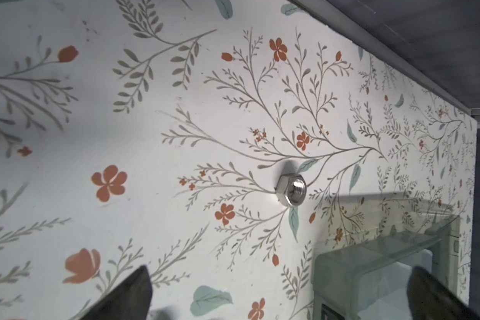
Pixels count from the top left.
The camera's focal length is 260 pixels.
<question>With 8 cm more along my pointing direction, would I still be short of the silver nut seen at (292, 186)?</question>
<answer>yes</answer>
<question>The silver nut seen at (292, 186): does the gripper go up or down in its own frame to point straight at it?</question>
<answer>down</answer>
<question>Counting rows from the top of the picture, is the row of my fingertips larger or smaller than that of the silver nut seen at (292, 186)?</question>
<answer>larger</answer>
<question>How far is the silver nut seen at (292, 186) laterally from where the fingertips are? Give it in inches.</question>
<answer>right: 0.5 in</answer>
